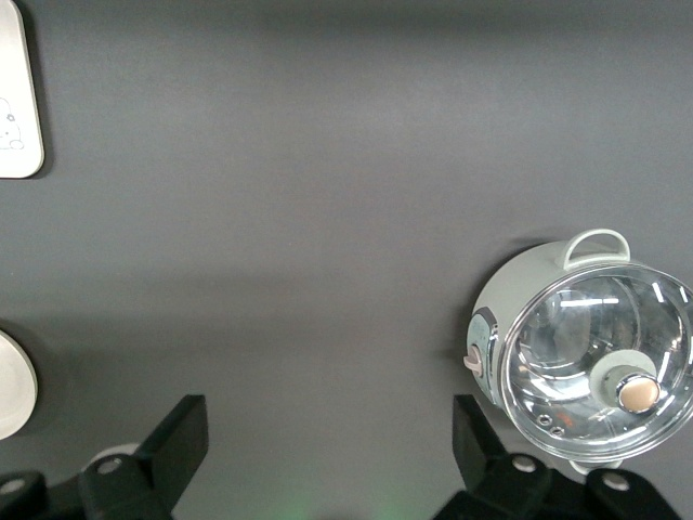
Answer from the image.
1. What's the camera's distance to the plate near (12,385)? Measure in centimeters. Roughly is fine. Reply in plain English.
Depth: 60 centimetres.
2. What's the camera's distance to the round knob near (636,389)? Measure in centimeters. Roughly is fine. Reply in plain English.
Depth: 42 centimetres.
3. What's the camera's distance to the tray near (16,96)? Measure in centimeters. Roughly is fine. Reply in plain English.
Depth: 52 centimetres.
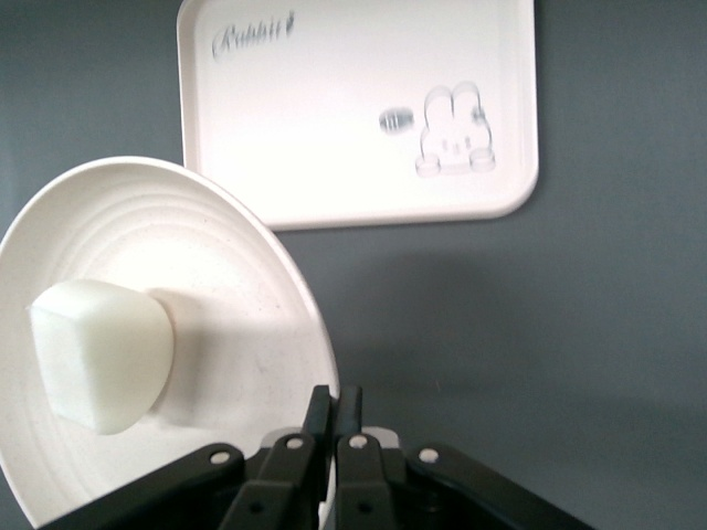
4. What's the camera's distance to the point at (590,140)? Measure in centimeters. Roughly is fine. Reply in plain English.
Depth: 29 centimetres.
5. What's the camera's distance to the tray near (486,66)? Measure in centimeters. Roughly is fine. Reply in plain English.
Depth: 31 centimetres.
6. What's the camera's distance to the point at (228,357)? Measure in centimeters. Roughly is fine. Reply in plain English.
Depth: 18 centimetres.
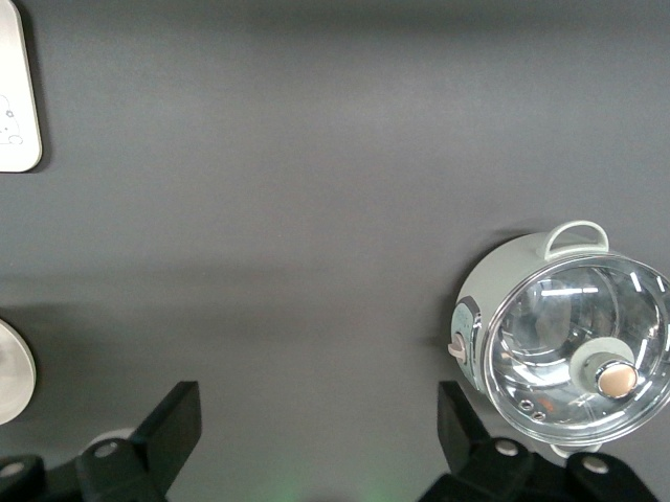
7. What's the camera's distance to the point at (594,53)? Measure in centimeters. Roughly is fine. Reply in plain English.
Depth: 51 centimetres.
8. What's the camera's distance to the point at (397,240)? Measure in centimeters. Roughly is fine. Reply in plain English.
Depth: 57 centimetres.
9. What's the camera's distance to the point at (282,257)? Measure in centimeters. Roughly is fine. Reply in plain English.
Depth: 57 centimetres.
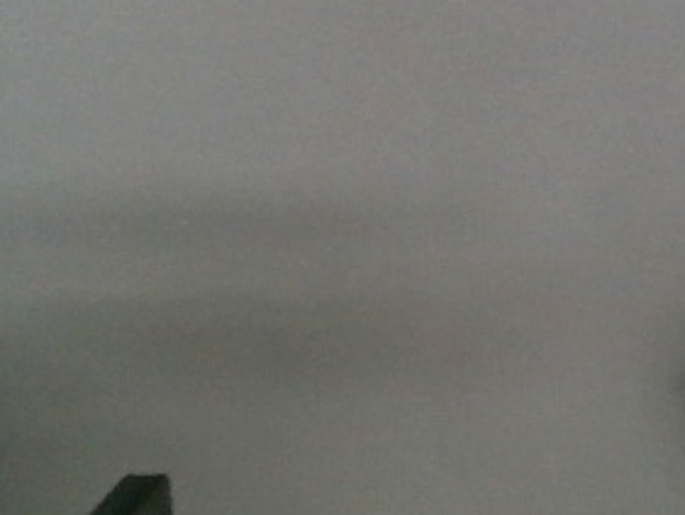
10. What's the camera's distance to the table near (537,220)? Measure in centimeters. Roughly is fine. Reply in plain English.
Depth: 57 centimetres.
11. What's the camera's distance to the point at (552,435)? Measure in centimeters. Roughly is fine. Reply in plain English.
Depth: 61 centimetres.
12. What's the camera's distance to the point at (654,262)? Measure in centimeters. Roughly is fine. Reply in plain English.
Depth: 56 centimetres.
